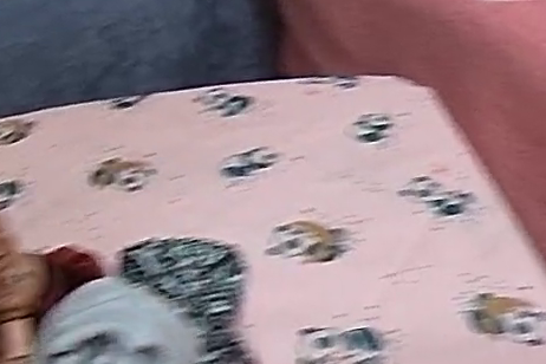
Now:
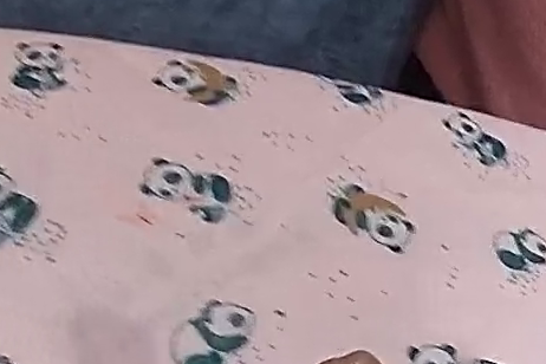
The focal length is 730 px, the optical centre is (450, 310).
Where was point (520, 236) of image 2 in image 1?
[248, 154]
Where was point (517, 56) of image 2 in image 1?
[330, 40]
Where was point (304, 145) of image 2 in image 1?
[77, 146]
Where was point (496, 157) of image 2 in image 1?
[240, 108]
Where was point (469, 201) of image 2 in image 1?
[207, 143]
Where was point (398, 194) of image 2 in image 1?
[146, 154]
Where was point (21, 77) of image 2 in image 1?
out of view
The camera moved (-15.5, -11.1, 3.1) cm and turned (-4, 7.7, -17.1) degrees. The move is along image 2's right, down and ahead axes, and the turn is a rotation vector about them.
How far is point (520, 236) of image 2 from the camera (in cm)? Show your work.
Match in image 1: (248, 154)
Lens distortion: too large to triangulate
Depth ≈ 32.2 cm
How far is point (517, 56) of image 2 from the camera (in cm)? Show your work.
Match in image 1: (330, 40)
Lens distortion: too large to triangulate
Depth ≈ 53.9 cm
